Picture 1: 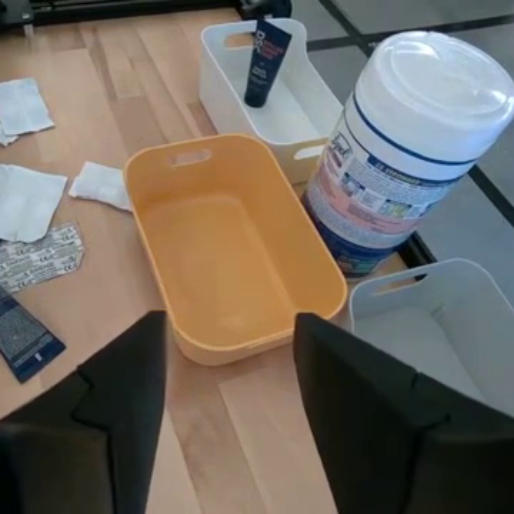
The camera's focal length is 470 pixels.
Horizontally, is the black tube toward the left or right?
left
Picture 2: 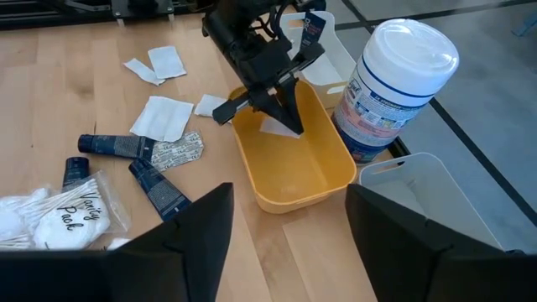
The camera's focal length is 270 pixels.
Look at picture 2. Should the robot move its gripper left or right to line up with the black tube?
left
